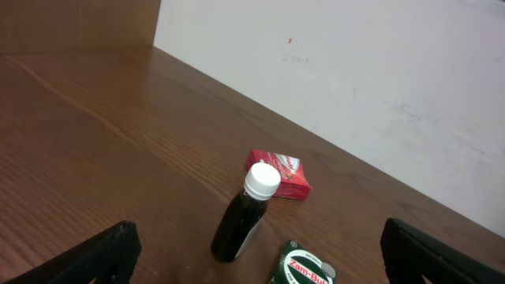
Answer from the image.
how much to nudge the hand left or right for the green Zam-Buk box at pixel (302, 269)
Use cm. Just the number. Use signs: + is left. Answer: -5.0
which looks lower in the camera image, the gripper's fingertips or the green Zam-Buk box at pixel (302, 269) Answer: the green Zam-Buk box at pixel (302, 269)
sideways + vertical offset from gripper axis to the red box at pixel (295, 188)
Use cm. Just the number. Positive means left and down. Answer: -6.0, +15.3
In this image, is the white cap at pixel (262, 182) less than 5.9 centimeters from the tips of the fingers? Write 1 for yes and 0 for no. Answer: 0
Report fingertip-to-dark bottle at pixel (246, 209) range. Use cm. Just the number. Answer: 13.6
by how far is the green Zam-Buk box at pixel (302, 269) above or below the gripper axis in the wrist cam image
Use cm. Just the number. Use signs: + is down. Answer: +16.1
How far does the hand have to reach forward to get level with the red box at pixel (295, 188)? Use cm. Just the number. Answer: 23.7
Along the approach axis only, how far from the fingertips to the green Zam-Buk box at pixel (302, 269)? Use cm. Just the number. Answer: 10.8
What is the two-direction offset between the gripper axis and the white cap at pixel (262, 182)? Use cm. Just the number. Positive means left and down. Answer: -0.7, +5.4
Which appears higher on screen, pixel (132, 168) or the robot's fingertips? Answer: pixel (132, 168)
